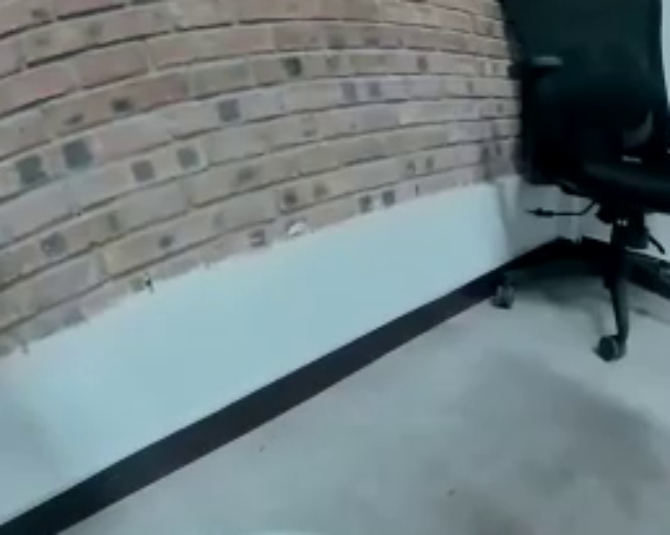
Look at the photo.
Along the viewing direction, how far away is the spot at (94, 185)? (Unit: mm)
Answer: About 576 millimeters
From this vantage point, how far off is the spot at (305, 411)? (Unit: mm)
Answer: About 829 millimeters
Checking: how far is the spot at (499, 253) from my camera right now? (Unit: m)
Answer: About 1.302 meters
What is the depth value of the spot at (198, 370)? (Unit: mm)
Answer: About 699 millimeters
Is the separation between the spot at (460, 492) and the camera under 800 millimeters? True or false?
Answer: True
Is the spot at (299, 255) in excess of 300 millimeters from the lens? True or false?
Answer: True
